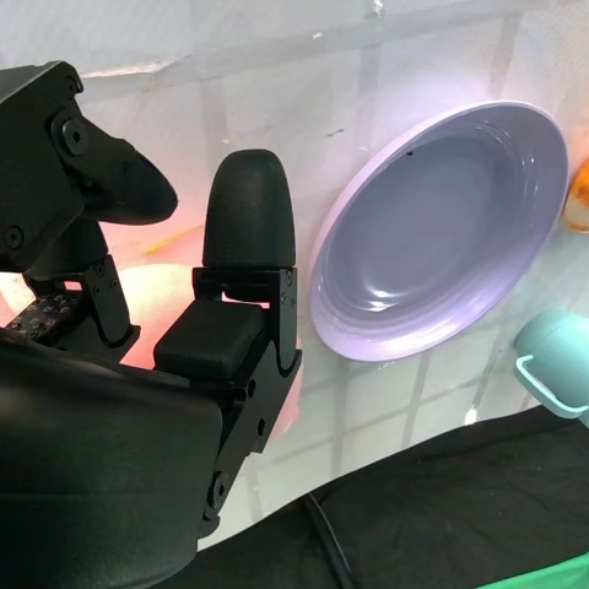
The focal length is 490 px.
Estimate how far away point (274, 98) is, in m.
0.249
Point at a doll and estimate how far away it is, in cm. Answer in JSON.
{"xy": [163, 260], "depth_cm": 28.3}
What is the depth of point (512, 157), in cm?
30.4
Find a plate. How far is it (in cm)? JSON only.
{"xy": [448, 221], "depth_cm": 33.6}
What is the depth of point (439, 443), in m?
0.902
